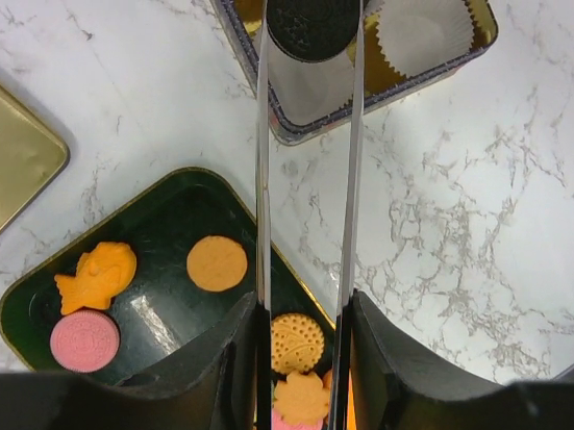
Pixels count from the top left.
Prompt: Right or left: which way would the black tray located at (169, 302) need to move to be horizontally centred in the frame?
(1) right
(2) left
Response: 1

Prompt: Work out the camera-relative left/right, up/down and forward/back move that takes the dark brown cookie located at (313, 25) to the spot where the black tray located at (169, 302) is.
(1) right by 10.6 centimeters / up by 13.9 centimeters / forward by 12.2 centimeters
(2) left by 10.6 centimeters / up by 13.9 centimeters / forward by 12.2 centimeters
(3) right by 10.6 centimeters / down by 13.9 centimeters / forward by 12.2 centimeters
(4) left by 10.6 centimeters / down by 13.9 centimeters / forward by 12.2 centimeters
Response: 4

